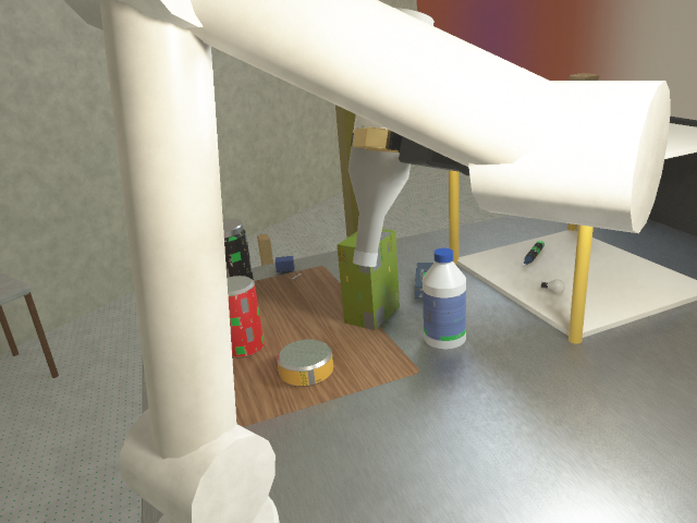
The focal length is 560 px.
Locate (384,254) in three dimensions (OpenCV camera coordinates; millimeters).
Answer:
(62, -12, 962)

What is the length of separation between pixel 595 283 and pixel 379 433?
55.2cm

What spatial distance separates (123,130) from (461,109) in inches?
9.62

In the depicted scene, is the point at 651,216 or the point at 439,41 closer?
the point at 439,41

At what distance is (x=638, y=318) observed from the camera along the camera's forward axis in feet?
3.081

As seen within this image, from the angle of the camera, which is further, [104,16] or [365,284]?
[365,284]

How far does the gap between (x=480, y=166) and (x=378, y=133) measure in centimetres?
18.5

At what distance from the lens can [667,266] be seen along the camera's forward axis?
1110 mm

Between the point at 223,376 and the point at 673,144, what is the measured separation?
0.772 meters

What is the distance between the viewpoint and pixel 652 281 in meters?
1.037

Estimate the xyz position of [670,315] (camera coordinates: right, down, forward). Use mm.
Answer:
(539, 90, 943)

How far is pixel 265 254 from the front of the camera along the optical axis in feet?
8.757

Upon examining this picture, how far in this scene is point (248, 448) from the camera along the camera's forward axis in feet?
1.680

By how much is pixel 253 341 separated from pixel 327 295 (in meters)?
0.230

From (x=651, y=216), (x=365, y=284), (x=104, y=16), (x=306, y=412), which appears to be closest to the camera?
(x=104, y=16)

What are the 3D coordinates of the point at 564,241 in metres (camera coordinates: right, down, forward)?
(0.476, -0.044, 1.241)

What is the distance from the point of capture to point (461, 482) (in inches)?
25.55

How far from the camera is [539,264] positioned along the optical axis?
1144 mm

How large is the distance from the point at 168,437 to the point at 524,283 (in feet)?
2.519

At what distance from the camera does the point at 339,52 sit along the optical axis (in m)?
0.373

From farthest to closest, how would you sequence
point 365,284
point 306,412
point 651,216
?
1. point 651,216
2. point 365,284
3. point 306,412

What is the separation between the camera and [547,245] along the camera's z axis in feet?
4.025
